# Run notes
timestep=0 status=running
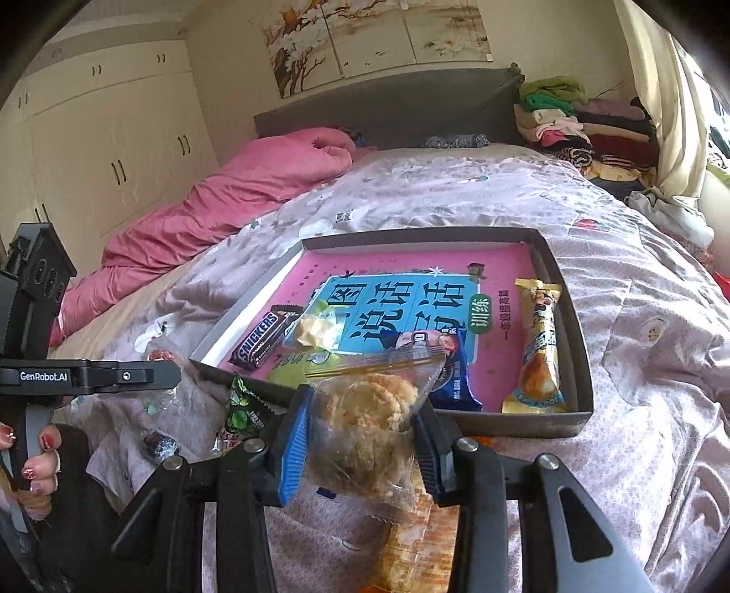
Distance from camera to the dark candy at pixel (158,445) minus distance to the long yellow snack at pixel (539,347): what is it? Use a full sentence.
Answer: The difference in camera distance, the dark candy at pixel (158,445) minus the long yellow snack at pixel (539,347), is 2.1 cm.
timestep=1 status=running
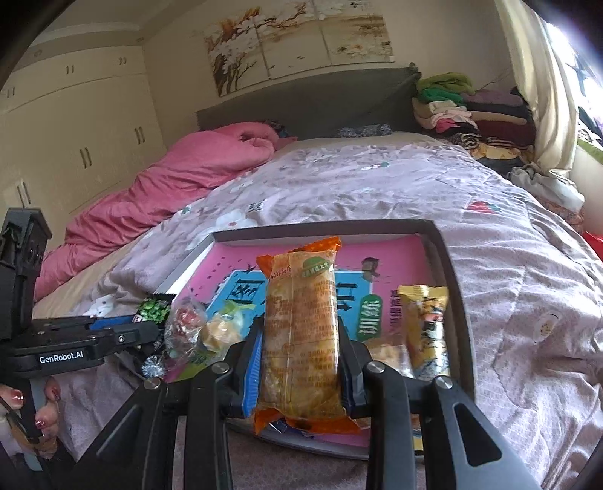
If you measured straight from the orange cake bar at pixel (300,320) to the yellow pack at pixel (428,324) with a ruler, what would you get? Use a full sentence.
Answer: The vector from the orange cake bar at pixel (300,320) to the yellow pack at pixel (428,324) has a length of 8.2 cm.
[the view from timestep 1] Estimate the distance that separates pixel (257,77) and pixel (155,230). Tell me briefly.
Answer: The straight-line distance between pixel (257,77) and pixel (155,230) is 211.6 cm.
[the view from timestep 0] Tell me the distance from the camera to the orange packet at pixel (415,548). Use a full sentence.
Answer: The range from the camera to the orange packet at pixel (415,548) is 9.2 cm.
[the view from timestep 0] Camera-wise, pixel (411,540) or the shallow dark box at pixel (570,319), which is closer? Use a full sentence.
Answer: Between pixel (411,540) and the shallow dark box at pixel (570,319), the one that comes first in depth is pixel (411,540).
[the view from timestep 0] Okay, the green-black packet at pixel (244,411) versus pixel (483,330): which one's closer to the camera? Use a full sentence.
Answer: Of the green-black packet at pixel (244,411) and pixel (483,330), the lower depth value goes to the green-black packet at pixel (244,411).
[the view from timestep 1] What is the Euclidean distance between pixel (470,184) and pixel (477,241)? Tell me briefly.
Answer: The distance of pixel (470,184) from pixel (477,241) is about 28.4 cm.
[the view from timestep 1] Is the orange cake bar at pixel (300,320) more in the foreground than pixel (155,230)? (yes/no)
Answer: yes
